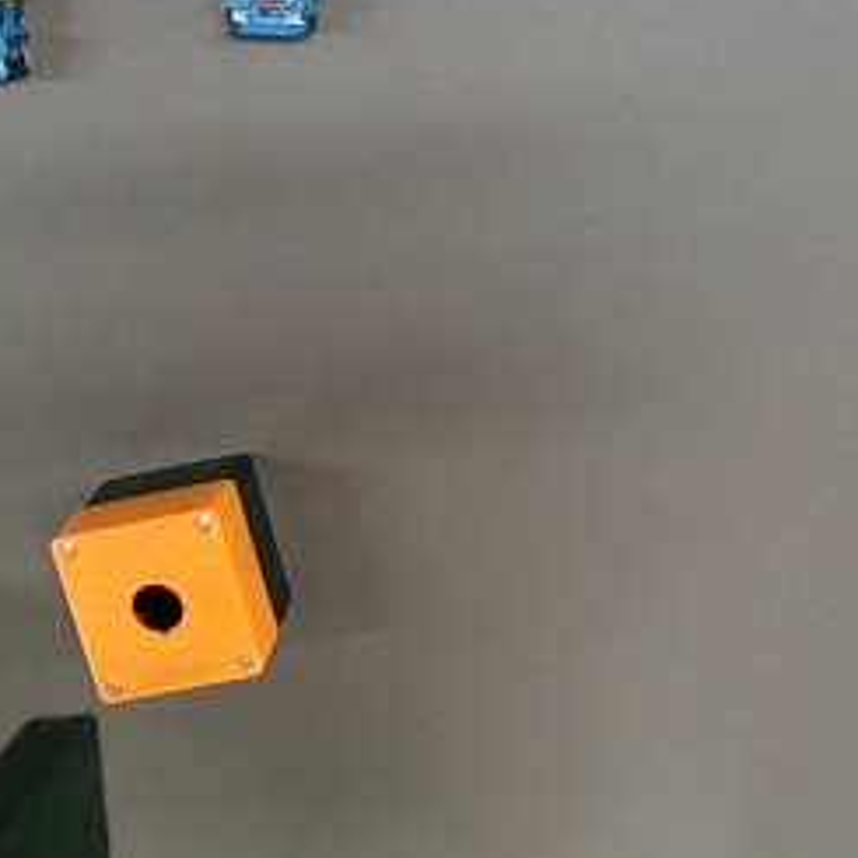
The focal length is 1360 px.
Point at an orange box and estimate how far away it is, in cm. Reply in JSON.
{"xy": [169, 565], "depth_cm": 55.9}
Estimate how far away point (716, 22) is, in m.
0.573
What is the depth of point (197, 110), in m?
0.580
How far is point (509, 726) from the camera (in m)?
0.647
